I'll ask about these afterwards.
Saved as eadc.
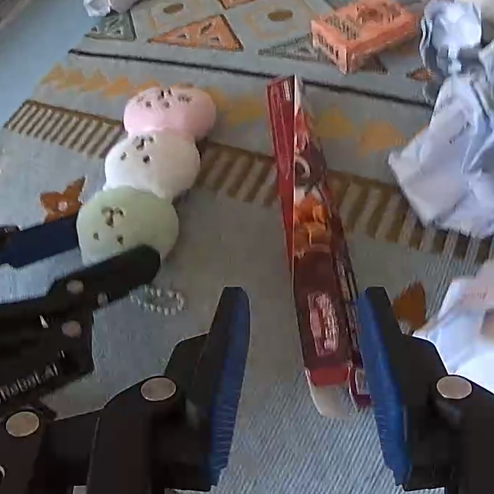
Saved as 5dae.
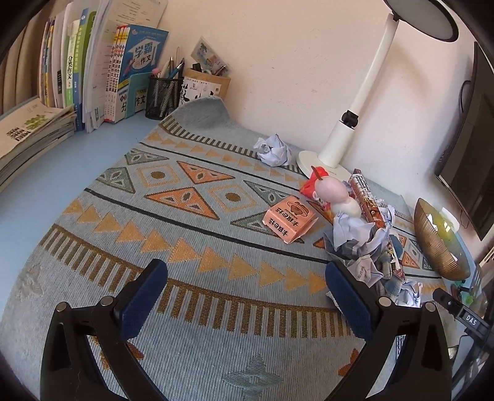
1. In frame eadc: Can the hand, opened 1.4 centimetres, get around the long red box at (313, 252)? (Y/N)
N.
